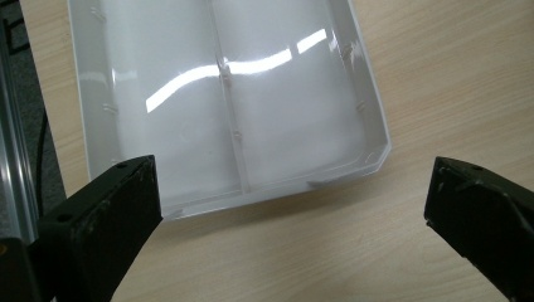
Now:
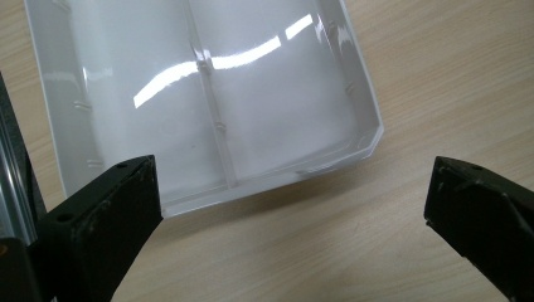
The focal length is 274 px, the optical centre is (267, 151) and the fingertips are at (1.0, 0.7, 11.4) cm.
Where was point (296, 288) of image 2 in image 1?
[300, 294]
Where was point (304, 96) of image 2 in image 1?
[316, 109]
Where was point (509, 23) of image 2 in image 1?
[514, 54]
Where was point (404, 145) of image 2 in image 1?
[410, 163]
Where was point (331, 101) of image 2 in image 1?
[342, 116]
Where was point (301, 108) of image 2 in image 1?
[313, 121]
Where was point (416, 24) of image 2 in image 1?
[425, 51]
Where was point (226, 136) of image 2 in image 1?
[242, 144]
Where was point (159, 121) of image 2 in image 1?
[177, 124]
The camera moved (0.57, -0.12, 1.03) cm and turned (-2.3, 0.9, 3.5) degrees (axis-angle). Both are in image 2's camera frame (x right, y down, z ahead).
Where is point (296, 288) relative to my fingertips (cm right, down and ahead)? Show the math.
Match in image 1: (300, 294)
Lens distortion: small
Without the rotation = (300, 294) rotated by (2.3, -0.9, -3.5) degrees = (303, 278)
Parallax in y = 278 - 288 = -10 px
Pixels from centre = 278 - 151 = 127 px
Depth = (focal length × move down - pixels from centre × move ahead) / parallax = (274 × (-0.12) - 127 × 1.03) / (-10) = (-32.88 - 130.81) / (-10) = -163.69 / (-10) = 16.4 cm
Right of the camera = (x - centre x) × depth / focal length = (296 - 267) × 16.4 / 274 = 1.7 cm
Down from the camera = (y - centre y) × depth / focal length = (288 - 151) × 16.4 / 274 = 8.2 cm
Offset = (right, down, depth) - fingertips = (1.7, 8.2, 16.4) - (1.0, 0.7, 11.4) = (0.7, 7.5, 5.0) cm
Would the fingertips close on that exact spot? no
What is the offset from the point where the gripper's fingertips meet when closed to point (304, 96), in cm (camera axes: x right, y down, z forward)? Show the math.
Match in image 1: (316, 109)
Lens distortion: small
Without the rotation = (316, 109) rotated by (2.3, -0.9, -3.5) degrees = (309, 95)
Parallax in x = 309 - 304 = 5 px, too small to triangulate
Estimated depth ≈ 17.1 cm
Right of the camera = (x - centre x) × depth / focal length = (304 - 267) × 17.1 / 274 = 2.3 cm
Down from the camera = (y - centre y) × depth / focal length = (96 - 151) × 17.1 / 274 = -3.4 cm
Offset = (right, down, depth) - fingertips = (2.3, -3.4, 17.1) - (1.0, 0.7, 11.4) = (1.3, -4.1, 5.7) cm
Would the fingertips close on that exact spot? no
